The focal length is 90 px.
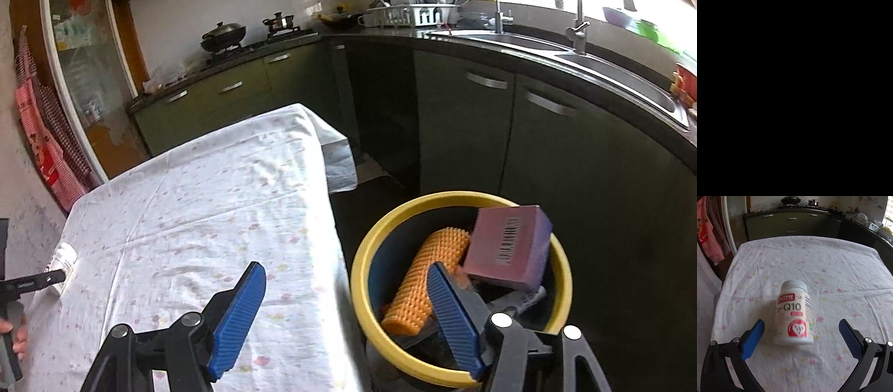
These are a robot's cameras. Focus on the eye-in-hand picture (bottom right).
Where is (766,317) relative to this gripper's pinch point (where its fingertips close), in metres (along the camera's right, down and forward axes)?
(-0.053, -0.001, 0.009)

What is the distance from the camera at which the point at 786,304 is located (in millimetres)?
103

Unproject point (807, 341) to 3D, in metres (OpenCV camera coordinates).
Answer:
(0.012, 0.047, 0.083)

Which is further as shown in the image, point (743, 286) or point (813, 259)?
point (813, 259)

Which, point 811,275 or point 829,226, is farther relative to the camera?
point 829,226

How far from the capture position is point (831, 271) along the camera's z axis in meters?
0.203

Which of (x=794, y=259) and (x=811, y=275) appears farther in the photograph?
(x=794, y=259)

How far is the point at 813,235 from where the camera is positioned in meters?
1.268

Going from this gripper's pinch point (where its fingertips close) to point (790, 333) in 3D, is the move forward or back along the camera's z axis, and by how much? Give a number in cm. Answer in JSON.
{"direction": "back", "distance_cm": 4.7}

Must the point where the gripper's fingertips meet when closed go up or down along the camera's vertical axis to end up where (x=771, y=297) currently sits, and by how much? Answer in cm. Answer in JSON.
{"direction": "up", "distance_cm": 3.0}

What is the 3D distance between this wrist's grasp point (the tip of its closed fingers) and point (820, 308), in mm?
42

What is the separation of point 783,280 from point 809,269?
66 mm

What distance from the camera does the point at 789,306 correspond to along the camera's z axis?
10.0 centimetres

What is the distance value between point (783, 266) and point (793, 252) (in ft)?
0.219

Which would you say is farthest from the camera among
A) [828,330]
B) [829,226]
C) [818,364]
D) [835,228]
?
[829,226]

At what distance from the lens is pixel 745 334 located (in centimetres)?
7.6

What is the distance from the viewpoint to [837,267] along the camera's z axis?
0.214 meters

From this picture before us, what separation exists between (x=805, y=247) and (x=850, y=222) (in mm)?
1099

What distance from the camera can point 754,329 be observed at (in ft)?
0.284

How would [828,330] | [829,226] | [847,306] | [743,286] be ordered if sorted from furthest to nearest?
[829,226] → [743,286] → [847,306] → [828,330]

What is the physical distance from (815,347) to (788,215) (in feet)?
4.689

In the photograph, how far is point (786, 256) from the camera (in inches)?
8.99

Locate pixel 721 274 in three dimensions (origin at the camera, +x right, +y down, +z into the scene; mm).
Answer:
(-855, -227, 815)

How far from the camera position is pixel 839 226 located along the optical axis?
949 mm

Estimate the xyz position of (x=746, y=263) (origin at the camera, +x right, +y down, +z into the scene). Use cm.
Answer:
(-12.9, -7.9, 21.0)

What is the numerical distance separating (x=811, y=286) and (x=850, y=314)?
0.302ft

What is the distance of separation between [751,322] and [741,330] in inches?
0.84
